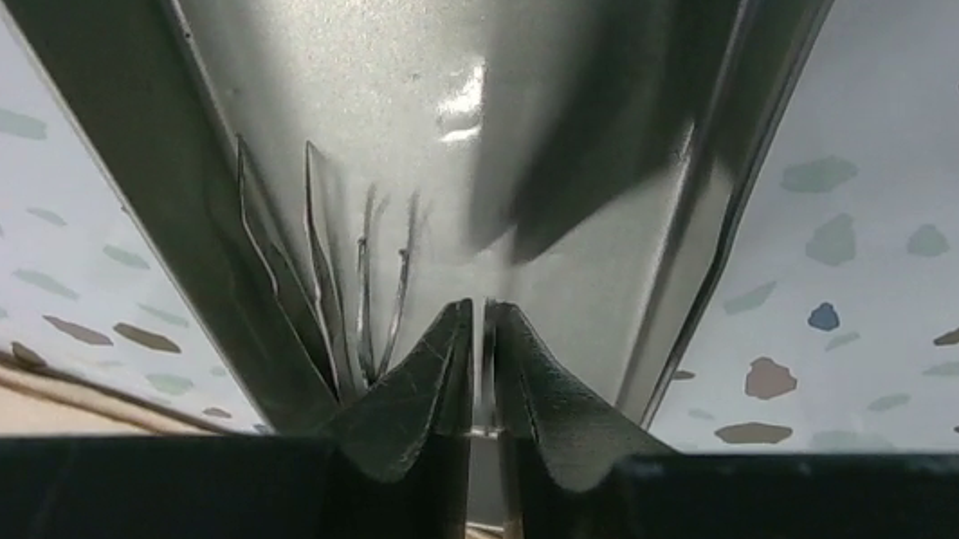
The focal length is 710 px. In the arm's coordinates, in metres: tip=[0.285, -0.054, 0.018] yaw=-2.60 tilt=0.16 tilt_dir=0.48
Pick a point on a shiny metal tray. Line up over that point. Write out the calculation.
Shiny metal tray: at (487, 35)
Going straight down, the gripper lands at: (490, 274)
Offset right in the picture: about 0.000 m
Offset up in the picture: about 0.063 m
Picture right, in the arm's axes = (cos(yaw), sin(yaw)) = (cos(-2.60), sin(-2.60)) = (-0.857, -0.516)
Picture up, in the arm's axes = (-sin(yaw), cos(yaw)) = (0.516, -0.857)
Move = offset right * picture right + offset up * picture up = 0.000 * (-0.857, -0.516) + 0.063 * (0.516, -0.857) = (0.033, -0.054) m
Goal = tip + move = (0.285, -0.054) + (0.033, -0.054) = (0.318, -0.108) m
Length of the move = sqrt(0.033^2 + (-0.054)^2) = 0.063 m
Lined up before the move (within 0.02 m)? 0.063 >= 0.02, so no
